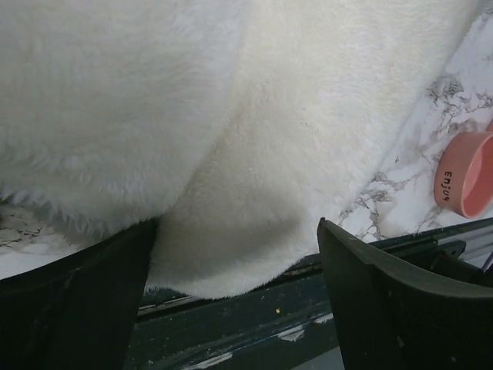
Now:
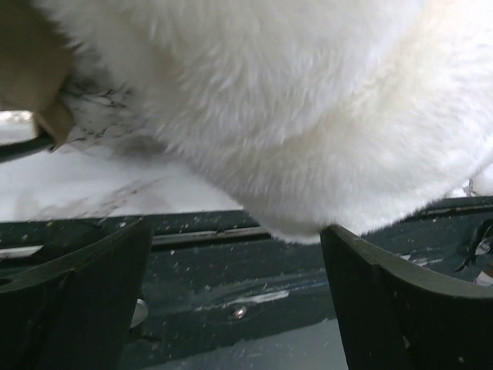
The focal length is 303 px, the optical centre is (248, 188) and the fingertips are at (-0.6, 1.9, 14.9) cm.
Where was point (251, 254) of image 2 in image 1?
[190, 322]
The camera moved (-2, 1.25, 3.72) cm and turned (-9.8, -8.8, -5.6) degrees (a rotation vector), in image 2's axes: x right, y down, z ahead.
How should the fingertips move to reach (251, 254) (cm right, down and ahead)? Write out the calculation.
Same point in image 1: (190, 322)
Lens distortion: small, but the parallax is too slight for a reliable depth
Estimated depth ≈ 25.0 cm
Right of the camera = (x - centre x) * depth / focal length = (251 - 248) * 25.0 / 303 = 0.2 cm
Down from the camera = (y - centre y) * depth / focal length = (254 - 188) * 25.0 / 303 = 5.4 cm
From the fingertips = (right, down, depth) - fingertips = (0.2, 5.4, 25.0) - (-0.6, 1.9, 14.9) = (0.8, 3.5, 10.1) cm
Between the fingers? no
